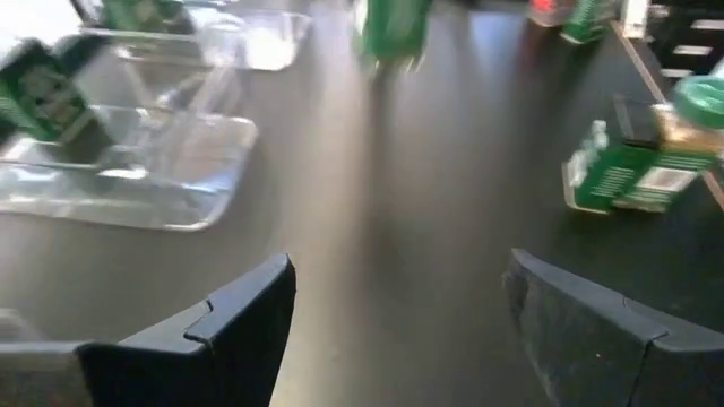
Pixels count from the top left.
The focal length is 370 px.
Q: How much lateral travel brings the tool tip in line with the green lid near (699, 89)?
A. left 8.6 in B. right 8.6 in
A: B
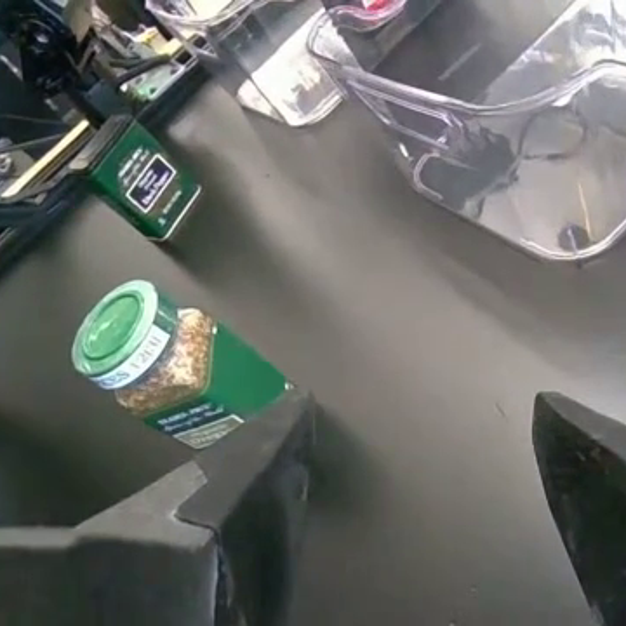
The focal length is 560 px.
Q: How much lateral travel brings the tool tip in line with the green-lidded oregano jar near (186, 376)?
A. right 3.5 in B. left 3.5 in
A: B
